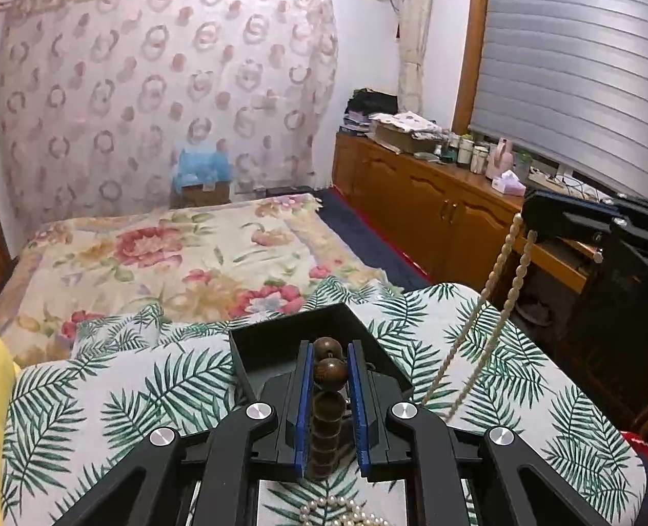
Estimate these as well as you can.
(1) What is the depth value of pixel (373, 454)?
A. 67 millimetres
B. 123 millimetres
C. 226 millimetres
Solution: A. 67 millimetres
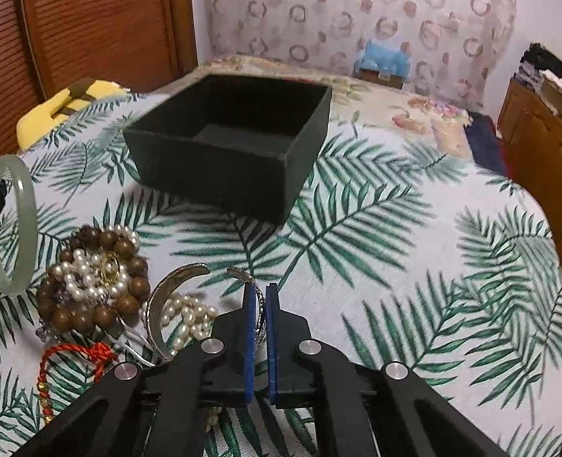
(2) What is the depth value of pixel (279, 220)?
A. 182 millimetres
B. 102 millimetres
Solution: A. 182 millimetres
